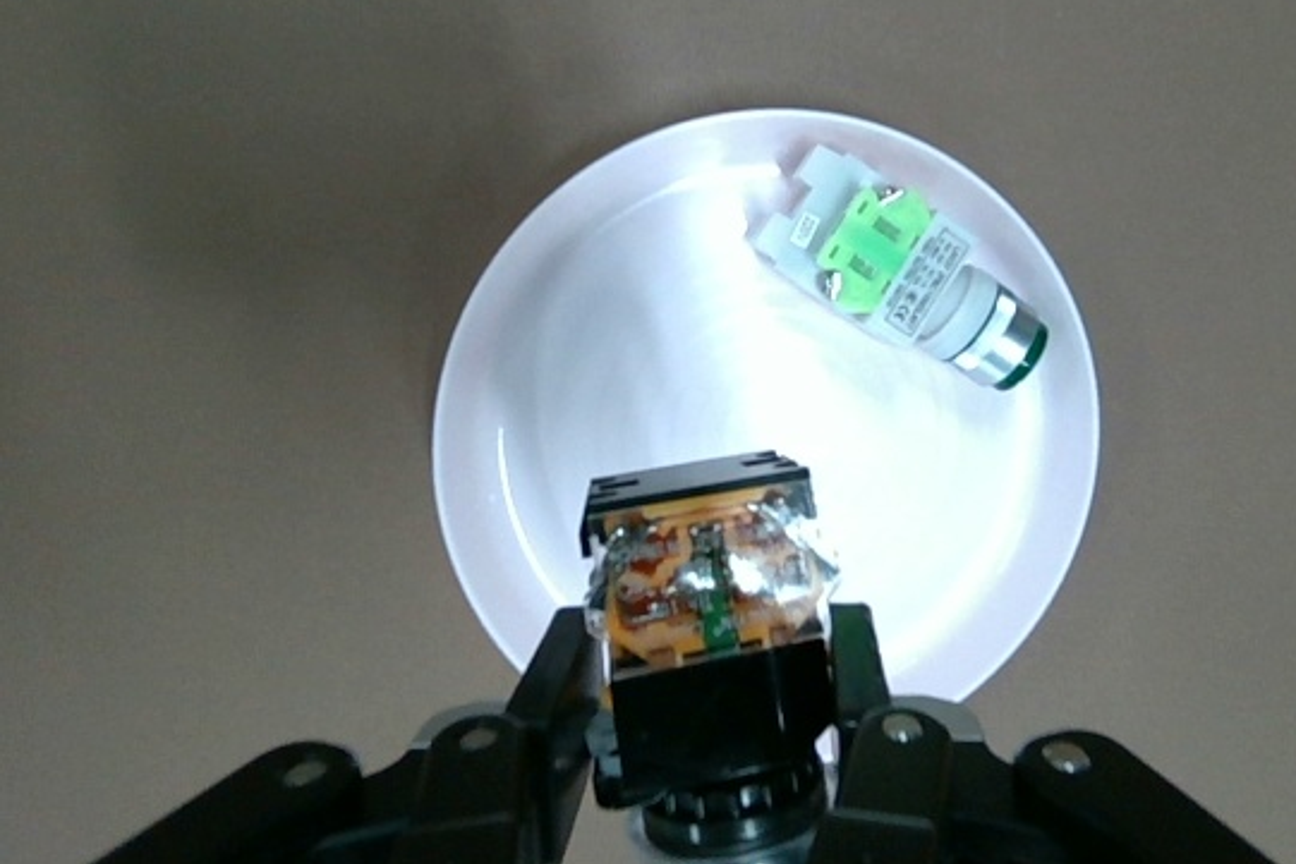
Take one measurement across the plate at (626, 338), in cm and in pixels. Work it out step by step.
Actual size: about 18.0 cm
Edges: (445, 375), (1097, 419)
Size in pixels = sqrt((1097 - 445)^2 + (419 - 375)^2) = 653 px
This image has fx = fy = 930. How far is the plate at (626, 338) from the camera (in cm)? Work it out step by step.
Distance = focal length * actual size / size in pixels = 930 * 18.0 / 653 = 25.6 cm
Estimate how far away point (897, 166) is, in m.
0.250
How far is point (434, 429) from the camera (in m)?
0.239
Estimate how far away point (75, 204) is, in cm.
23.2
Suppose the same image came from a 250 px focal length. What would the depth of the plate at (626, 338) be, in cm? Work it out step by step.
Distance = focal length * actual size / size in pixels = 250 * 18.0 / 653 = 6.9 cm
